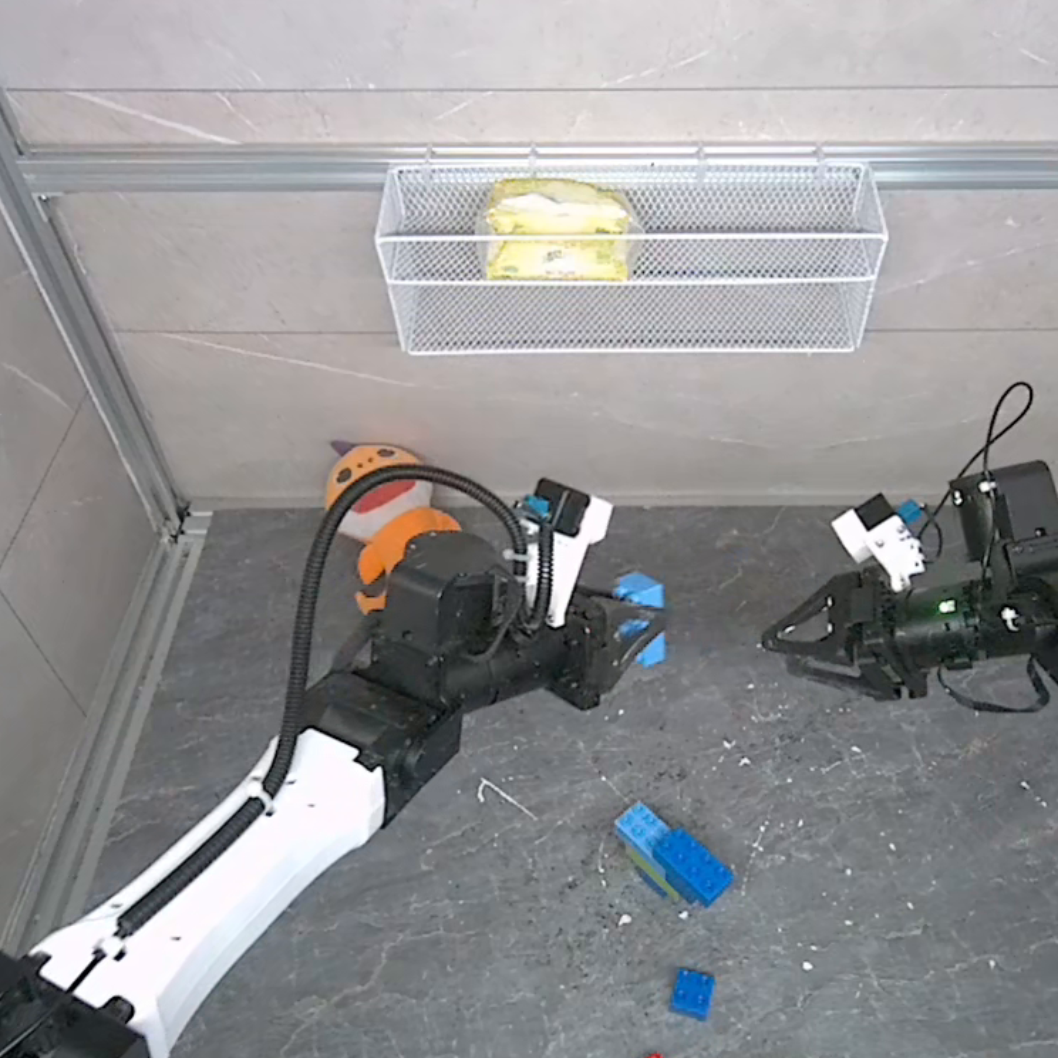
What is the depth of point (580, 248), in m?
0.886
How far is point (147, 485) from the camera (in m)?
1.221
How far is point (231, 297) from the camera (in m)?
1.058
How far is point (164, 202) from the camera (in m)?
0.979
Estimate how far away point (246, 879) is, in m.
0.495
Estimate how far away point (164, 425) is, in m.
1.175
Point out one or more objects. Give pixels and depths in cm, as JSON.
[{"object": "blue 2x2 lego brick", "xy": [693, 994], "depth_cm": 84.9}, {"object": "white wire mesh basket", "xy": [532, 260], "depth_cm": 88.3}]
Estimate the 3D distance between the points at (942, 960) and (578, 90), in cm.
81.2
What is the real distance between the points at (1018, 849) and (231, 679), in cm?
79.8
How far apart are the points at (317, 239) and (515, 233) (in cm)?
23.3
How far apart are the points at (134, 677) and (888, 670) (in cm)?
80.0
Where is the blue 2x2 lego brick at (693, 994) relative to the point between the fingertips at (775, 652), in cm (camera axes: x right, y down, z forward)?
-5.9, 28.4, 5.2
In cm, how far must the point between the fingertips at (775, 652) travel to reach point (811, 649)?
5.8
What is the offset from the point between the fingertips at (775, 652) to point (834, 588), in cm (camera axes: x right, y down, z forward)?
3.4, -4.9, -5.1
